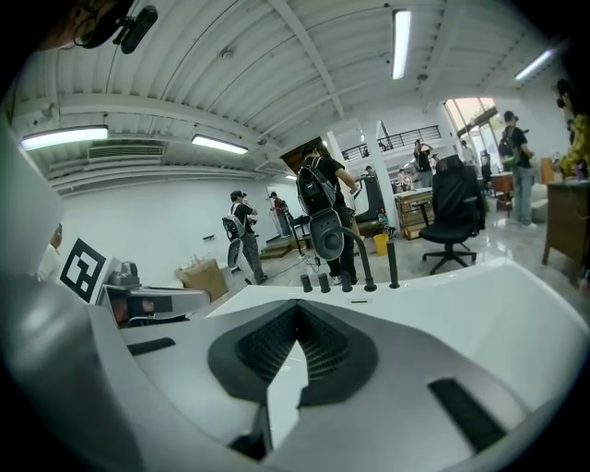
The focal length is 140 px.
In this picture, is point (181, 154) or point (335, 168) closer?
point (335, 168)

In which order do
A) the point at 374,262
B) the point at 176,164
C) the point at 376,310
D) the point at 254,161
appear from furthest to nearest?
1. the point at 254,161
2. the point at 176,164
3. the point at 374,262
4. the point at 376,310

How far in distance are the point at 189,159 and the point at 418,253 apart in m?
4.52

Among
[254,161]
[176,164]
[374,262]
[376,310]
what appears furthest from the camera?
[254,161]

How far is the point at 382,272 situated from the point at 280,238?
11.970 ft

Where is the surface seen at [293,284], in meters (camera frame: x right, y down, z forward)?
(-0.051, 0.765, 1.987)

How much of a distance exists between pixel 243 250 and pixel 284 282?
846mm

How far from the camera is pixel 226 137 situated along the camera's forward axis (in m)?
2.25

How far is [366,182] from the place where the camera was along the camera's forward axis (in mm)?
2955

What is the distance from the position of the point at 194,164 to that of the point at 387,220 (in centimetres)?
450.5

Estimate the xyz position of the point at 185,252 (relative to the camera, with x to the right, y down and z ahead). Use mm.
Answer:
(-2322, 408, 2451)

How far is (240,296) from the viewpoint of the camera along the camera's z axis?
2.658 feet

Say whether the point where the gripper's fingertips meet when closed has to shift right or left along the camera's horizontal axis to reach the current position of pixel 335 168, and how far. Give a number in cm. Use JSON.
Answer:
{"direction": "right", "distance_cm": 36.9}

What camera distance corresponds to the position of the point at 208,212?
304.1 centimetres

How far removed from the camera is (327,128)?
259.8 centimetres

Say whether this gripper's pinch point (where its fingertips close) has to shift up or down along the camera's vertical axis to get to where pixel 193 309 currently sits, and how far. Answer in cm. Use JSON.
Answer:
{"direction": "down", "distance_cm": 4.3}

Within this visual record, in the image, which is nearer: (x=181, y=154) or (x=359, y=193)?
(x=181, y=154)

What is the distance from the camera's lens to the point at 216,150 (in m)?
2.57

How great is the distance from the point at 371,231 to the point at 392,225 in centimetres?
44.3

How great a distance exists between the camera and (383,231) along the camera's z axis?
2.44 meters

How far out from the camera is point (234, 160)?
3316 millimetres

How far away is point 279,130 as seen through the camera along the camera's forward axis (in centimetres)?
267.5

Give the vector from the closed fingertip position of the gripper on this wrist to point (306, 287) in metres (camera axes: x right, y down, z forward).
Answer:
(0.053, 0.214, 0.549)

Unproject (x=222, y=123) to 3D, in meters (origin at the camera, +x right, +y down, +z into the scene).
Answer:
(-1.196, -1.748, 1.751)

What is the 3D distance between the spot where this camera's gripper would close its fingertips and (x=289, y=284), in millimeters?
2058

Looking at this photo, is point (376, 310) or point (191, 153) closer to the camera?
point (376, 310)

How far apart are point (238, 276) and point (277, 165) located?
363.2 cm
